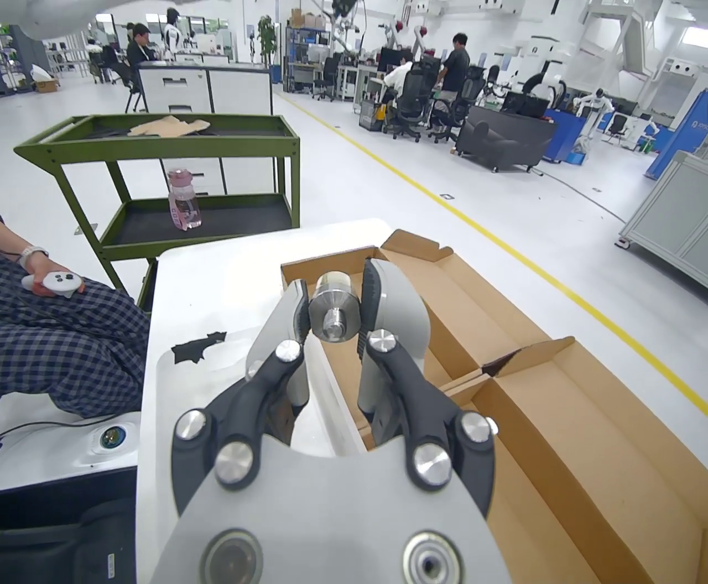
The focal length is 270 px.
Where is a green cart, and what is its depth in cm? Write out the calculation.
Position in the image: (141, 230)
Edge pixels: (82, 229), (280, 116)
Span in the image = √((280 − 82)² + (229 − 116)²) = 228 px
True span ≈ 75.0 cm
Depth = focal length × true span ÷ span in the image = 270 × 75.0 ÷ 228 = 88.8 cm
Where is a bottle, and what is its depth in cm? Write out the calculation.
Position in the image: (185, 213)
Edge pixels: (175, 168), (188, 228)
Span in the image = √((188 − 175)² + (228 − 168)²) = 61 px
True span ≈ 21.5 cm
Depth = focal length × true span ÷ span in the image = 270 × 21.5 ÷ 61 = 95.2 cm
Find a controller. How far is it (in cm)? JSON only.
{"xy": [62, 282], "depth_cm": 53.6}
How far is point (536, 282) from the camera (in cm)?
156.8
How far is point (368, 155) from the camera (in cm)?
308.6
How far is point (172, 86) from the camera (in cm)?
140.2
